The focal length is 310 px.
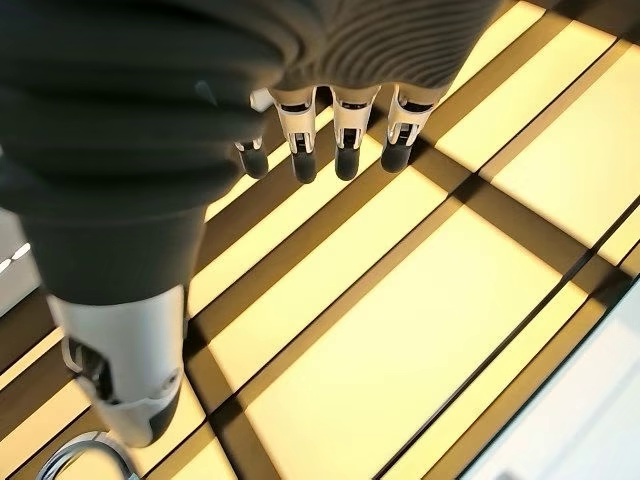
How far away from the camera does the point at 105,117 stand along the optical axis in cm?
5.3

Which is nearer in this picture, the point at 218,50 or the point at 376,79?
the point at 218,50

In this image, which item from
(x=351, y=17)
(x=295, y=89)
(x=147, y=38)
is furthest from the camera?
(x=295, y=89)

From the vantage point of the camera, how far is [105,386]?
0.071m

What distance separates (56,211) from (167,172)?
0.020 m

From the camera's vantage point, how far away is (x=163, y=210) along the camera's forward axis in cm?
6.2

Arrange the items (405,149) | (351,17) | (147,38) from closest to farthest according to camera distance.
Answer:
(147,38)
(351,17)
(405,149)

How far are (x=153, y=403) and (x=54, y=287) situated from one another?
0.035 m

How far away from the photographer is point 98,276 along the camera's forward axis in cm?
6.3

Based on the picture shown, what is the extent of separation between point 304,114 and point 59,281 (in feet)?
0.387

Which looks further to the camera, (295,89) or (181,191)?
(295,89)

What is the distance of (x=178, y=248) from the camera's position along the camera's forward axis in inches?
2.67

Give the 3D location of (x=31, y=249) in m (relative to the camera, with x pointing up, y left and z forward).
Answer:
(0.001, 0.053, 0.062)

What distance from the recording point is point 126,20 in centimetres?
4.7

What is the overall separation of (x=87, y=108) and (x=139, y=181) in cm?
1.3

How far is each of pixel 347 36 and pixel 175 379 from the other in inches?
3.67

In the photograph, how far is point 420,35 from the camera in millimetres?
80

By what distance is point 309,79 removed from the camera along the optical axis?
0.091 m

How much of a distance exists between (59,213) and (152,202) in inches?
0.59

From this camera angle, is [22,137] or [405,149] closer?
[22,137]

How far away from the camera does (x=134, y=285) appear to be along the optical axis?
6.5 centimetres

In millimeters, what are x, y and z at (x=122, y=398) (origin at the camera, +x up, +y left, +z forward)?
(-33, 42, 73)

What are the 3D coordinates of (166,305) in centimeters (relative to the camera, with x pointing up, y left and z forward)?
(-1.1, 3.0, 6.9)
